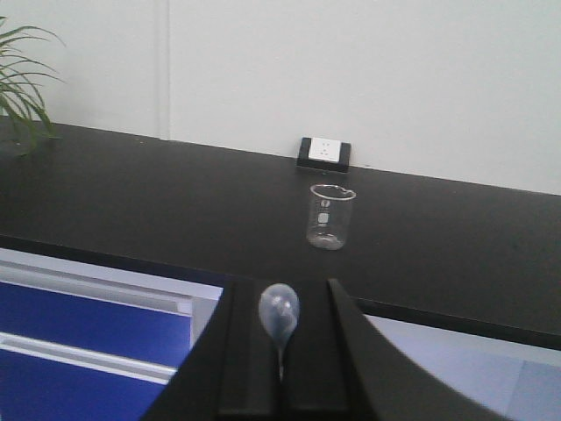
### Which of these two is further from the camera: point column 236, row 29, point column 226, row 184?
Point column 236, row 29.

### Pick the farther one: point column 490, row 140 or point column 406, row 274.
Point column 490, row 140.

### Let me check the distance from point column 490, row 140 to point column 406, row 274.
27.9 inches.

